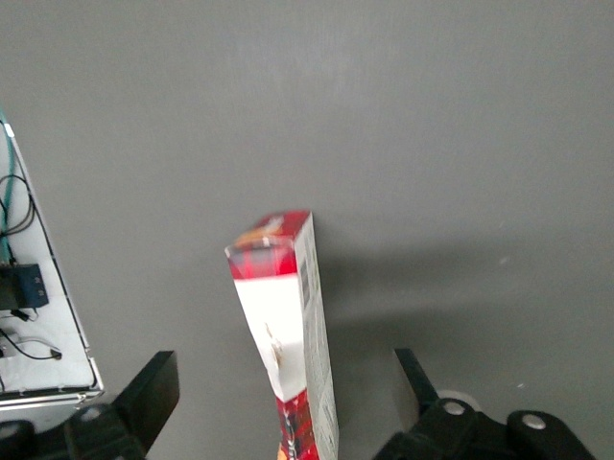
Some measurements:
### Please estimate the fingertips' distance from the red cookie box at [288, 326]. I need it in millimeters.
50 millimetres

